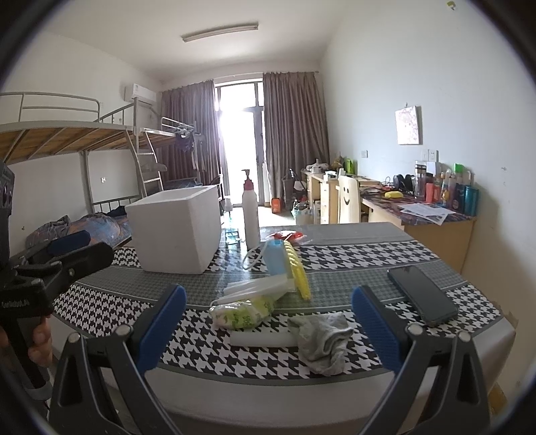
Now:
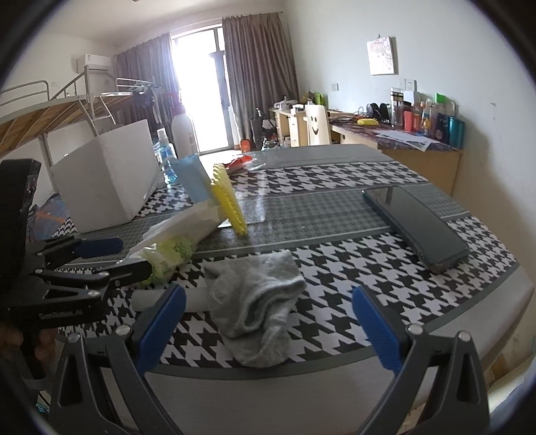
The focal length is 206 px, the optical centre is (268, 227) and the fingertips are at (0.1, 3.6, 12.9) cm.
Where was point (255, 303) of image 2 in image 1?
[327, 340]
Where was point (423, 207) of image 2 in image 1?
[429, 281]
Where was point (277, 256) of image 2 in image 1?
[335, 315]
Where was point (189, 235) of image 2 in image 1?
[273, 296]
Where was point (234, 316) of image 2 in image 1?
[313, 348]
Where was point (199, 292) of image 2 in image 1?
[284, 335]
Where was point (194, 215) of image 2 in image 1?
[282, 285]
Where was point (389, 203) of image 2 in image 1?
[405, 280]
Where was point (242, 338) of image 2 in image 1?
[318, 360]
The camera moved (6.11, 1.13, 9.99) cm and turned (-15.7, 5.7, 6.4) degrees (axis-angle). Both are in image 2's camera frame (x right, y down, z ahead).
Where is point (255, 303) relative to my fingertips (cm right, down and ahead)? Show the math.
Match in image 1: (327, 340)
Lens distortion: too large to triangulate
Estimated depth ≈ 12.2 cm
Right of the camera ≈ -0.8 cm
Down from the camera ≈ 4.7 cm
From the fingertips = (right, down, depth) - fingertips = (-0.8, 4.7, 12.2) - (0.1, 3.6, 12.9) = (-0.9, 1.1, -0.7) cm
Between the fingers? yes
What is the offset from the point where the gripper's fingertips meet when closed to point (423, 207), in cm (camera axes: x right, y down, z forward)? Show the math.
Match in image 1: (429, 281)
Lens distortion: too large to triangulate
Estimated depth ≈ 20.2 cm
Right of the camera ≈ 19.4 cm
Down from the camera ≈ -2.6 cm
From the fingertips = (right, down, depth) - fingertips = (19.4, -2.6, 20.2) - (0.1, 3.6, 12.9) = (19.3, -6.2, 7.3) cm
Between the fingers? no
